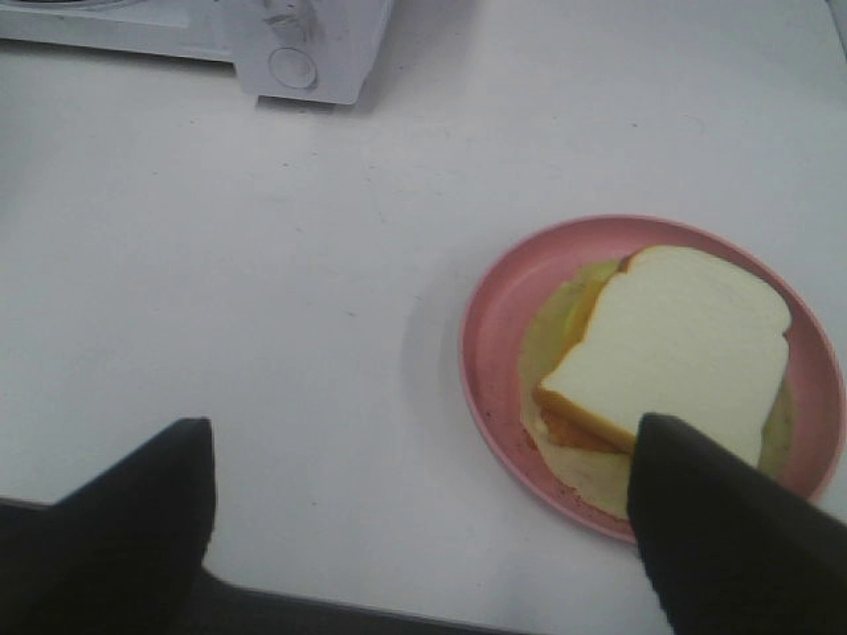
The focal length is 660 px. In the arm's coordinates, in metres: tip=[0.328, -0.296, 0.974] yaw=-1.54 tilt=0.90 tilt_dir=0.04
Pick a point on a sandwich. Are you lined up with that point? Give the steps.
Sandwich: at (682, 351)
Spot straight below the gripper: (413, 603)
Offset right in the picture: about 0.142 m
Offset up in the picture: about 0.117 m
Picture right, in the arm's axes = (cos(yaw), sin(yaw)) = (cos(-1.54), sin(-1.54)) = (0.031, -1.000)
Picture up, in the arm's axes = (-sin(yaw), cos(yaw)) = (1.000, 0.031)
Move = offset right * picture right + offset up * picture up = 0.142 * (0.031, -1.000) + 0.117 * (1.000, 0.031) = (0.121, -0.138) m
New position = tip + move = (0.328, -0.296) + (0.121, -0.138) = (0.449, -0.434) m
Length of the move = sqrt(0.121^2 + (-0.138)^2) = 0.184 m
Lined up (within 0.02 m)? 0.184 >= 0.02, so no
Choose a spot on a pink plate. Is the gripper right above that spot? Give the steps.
Pink plate: at (503, 331)
Spot straight below the gripper: (413, 603)
Offset right in the picture: about 0.056 m
Offset up in the picture: about 0.152 m
Picture right, in the arm's axes = (cos(yaw), sin(yaw)) = (cos(-1.54), sin(-1.54)) = (0.031, -1.000)
Picture up, in the arm's axes = (-sin(yaw), cos(yaw)) = (1.000, 0.031)
Move = offset right * picture right + offset up * picture up = 0.056 * (0.031, -1.000) + 0.152 * (1.000, 0.031) = (0.154, -0.051) m
New position = tip + move = (0.328, -0.296) + (0.154, -0.051) = (0.482, -0.347) m
Length of the move = sqrt(0.154^2 + (-0.051)^2) = 0.162 m
Lined up (within 0.02 m)? 0.162 >= 0.02, so no
